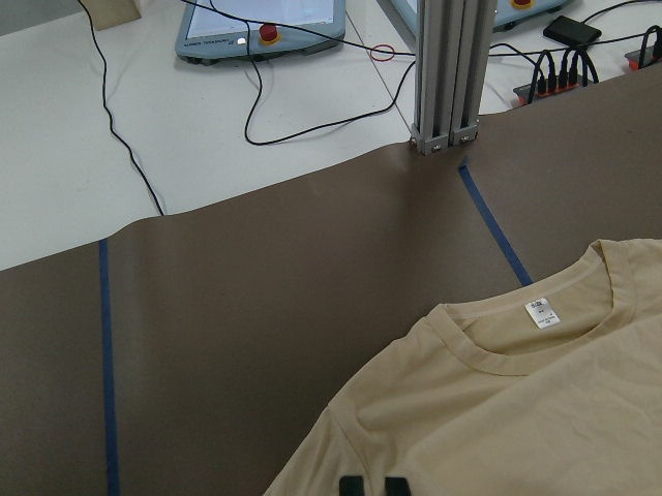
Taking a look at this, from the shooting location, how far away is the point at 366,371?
414 mm

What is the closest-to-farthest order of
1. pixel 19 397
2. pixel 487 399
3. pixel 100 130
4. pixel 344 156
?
pixel 487 399
pixel 19 397
pixel 344 156
pixel 100 130

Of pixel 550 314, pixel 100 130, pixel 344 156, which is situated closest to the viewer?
pixel 550 314

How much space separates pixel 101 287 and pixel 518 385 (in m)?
0.413

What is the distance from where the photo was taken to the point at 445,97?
0.467m

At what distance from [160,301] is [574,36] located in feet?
2.323

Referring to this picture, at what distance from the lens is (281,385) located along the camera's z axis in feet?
1.384

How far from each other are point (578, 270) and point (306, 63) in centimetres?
55.9

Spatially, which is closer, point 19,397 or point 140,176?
point 19,397

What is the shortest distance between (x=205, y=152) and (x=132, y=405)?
1.359ft

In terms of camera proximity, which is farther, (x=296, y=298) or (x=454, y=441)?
(x=296, y=298)

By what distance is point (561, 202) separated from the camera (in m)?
0.479

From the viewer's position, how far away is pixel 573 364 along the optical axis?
39.1cm

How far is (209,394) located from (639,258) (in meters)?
0.409

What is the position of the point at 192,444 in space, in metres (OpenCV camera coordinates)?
(-0.118, 0.169, 0.406)

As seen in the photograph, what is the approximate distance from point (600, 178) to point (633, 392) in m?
0.219

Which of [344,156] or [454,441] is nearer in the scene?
[454,441]

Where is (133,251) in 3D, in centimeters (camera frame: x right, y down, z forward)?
(-21.4, 0.6, 51.7)

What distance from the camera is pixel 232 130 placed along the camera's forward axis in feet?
2.442

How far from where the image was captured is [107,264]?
20.25 inches

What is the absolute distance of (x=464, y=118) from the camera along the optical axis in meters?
0.505

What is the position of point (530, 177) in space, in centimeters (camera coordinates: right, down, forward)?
(20.6, -7.2, 49.9)

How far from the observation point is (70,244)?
670mm
